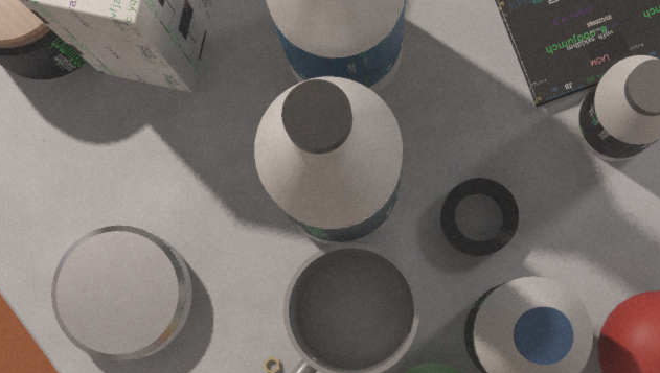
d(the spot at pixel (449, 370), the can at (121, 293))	21 cm
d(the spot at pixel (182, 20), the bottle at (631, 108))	27 cm
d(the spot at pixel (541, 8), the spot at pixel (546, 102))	6 cm
